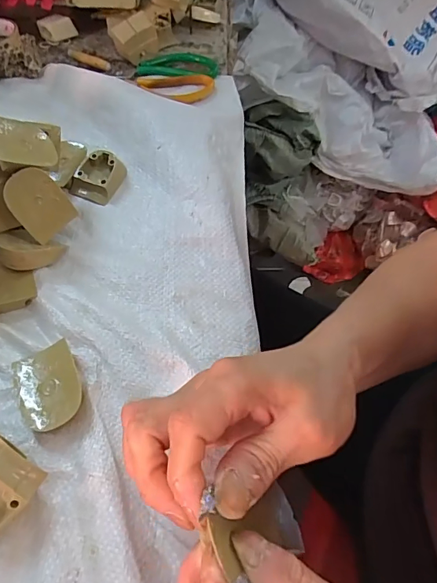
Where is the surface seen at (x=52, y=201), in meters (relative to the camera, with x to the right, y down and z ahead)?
(-0.133, -0.072, 0.315)

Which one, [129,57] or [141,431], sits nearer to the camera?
[141,431]

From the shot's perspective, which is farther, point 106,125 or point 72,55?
point 72,55

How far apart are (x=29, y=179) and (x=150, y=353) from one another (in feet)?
0.525

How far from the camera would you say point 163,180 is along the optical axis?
1.284ft

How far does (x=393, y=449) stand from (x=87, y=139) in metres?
0.419

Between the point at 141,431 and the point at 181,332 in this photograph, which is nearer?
the point at 141,431

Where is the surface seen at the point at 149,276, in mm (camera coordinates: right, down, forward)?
(-58, -13, 338)

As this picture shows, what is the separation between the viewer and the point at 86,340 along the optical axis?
0.292 m

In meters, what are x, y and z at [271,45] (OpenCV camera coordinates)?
(0.114, -0.559, 0.947)

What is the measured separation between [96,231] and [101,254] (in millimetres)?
28

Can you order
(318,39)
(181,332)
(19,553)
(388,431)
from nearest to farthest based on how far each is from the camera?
(19,553), (181,332), (388,431), (318,39)

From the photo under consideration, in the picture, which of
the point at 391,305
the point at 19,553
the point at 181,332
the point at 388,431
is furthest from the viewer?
the point at 388,431

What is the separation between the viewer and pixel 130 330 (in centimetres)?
30.3

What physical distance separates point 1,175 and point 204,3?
51.3 cm

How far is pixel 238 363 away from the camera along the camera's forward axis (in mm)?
199

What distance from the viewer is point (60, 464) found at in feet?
0.820

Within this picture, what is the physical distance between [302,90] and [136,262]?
0.816 metres

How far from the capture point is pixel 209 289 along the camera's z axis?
340 mm

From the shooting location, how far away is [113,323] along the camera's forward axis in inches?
12.04

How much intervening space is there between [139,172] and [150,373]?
21.0 cm

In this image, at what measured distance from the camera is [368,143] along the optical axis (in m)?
1.086

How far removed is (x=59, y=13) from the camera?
55.3 cm
